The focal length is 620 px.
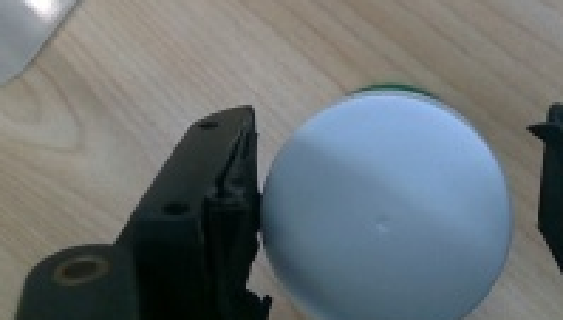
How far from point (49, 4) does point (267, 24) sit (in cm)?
5.5

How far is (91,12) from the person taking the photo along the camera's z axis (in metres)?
0.156

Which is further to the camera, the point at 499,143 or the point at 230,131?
the point at 499,143

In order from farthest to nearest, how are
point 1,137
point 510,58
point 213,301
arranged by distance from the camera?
point 1,137 > point 510,58 > point 213,301

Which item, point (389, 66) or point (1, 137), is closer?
point (389, 66)

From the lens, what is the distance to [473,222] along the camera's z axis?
0.253 feet

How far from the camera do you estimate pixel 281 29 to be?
148 millimetres

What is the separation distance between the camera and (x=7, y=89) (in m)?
0.164

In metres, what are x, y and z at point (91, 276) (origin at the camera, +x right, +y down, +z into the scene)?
(-0.019, 0.012, 0.068)

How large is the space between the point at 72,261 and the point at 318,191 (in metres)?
0.030

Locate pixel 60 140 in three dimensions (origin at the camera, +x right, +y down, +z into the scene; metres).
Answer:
(-0.055, -0.005, 0.163)

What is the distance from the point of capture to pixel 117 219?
16.4cm

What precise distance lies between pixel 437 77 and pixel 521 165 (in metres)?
0.029

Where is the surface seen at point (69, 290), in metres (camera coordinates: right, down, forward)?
(-0.021, 0.013, 0.066)

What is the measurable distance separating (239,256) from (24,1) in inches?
4.43

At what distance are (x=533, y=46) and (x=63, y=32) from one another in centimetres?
11.5

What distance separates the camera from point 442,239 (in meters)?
0.078

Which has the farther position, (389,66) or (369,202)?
(389,66)

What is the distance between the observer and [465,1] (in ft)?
0.454

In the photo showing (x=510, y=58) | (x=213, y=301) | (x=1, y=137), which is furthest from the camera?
(x=1, y=137)

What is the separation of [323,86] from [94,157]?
0.201 ft

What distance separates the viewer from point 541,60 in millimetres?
137

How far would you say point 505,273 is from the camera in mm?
147
